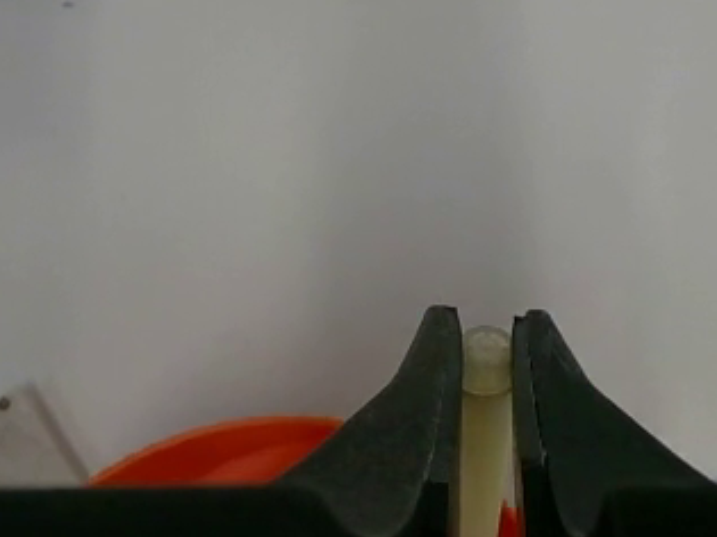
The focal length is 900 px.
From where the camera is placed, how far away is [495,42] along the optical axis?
0.339 metres

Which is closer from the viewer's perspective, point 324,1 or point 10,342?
point 10,342

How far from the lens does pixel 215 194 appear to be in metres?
0.332

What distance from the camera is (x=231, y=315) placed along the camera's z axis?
1.053 ft

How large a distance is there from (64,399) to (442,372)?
9.00 inches

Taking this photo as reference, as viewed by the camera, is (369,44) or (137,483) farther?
(369,44)

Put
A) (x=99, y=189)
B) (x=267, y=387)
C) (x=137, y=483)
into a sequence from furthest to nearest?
(x=99, y=189) → (x=267, y=387) → (x=137, y=483)

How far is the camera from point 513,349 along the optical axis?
136mm

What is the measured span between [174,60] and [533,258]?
0.503 feet

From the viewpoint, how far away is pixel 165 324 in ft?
1.055

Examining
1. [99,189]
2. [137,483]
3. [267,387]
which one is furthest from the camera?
[99,189]

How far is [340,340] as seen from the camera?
1.038 ft

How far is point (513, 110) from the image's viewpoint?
0.332 m

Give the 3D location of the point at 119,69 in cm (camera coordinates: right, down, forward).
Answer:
(-8.7, -7.4, 34.6)

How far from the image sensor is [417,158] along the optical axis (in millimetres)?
330

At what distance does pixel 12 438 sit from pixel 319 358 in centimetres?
9.9

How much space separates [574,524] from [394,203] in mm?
263

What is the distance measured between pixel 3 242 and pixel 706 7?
27.6cm

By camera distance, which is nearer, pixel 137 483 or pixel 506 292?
pixel 137 483

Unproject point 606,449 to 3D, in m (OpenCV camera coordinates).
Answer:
(0.025, 0.018, 0.088)

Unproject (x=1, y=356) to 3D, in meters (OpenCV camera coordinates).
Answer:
(-0.117, 0.028, 0.323)

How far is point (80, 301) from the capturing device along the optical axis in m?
0.326
